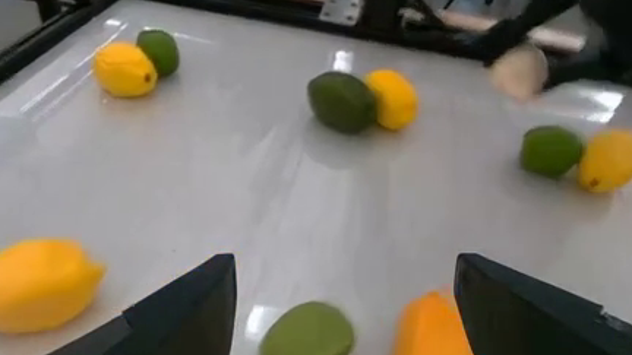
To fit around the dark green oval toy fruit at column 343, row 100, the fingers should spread 6.3 cm.
